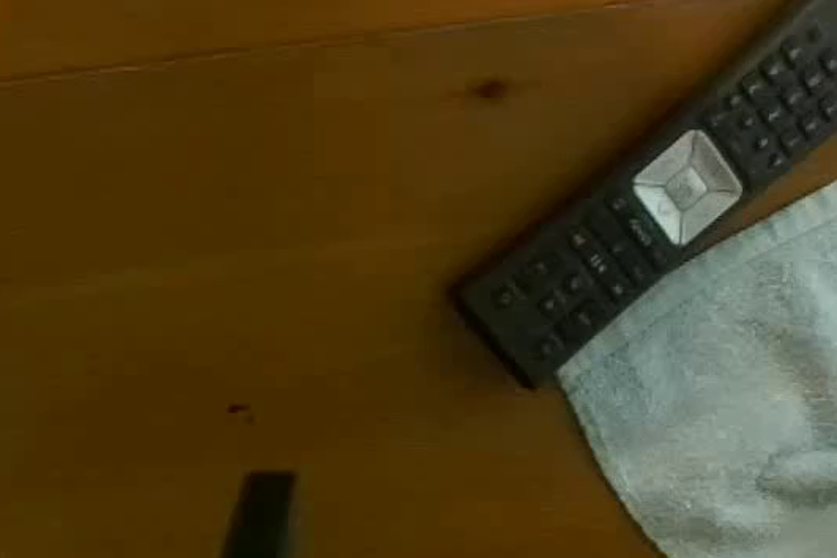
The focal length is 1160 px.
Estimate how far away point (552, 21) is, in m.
0.438
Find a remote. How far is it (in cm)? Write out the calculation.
Pixel: (820, 65)
Opposite edges: (648, 136), (720, 220)
Apparent size = √((720 - 648)² + (220 - 136)²) = 111 px
Actual size ≈ 4.3 cm
Distance = focal length × actual size / apparent size = 1160 × 4.3 / 111 = 44.9 cm
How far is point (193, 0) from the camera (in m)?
0.417
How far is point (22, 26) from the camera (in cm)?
41.0
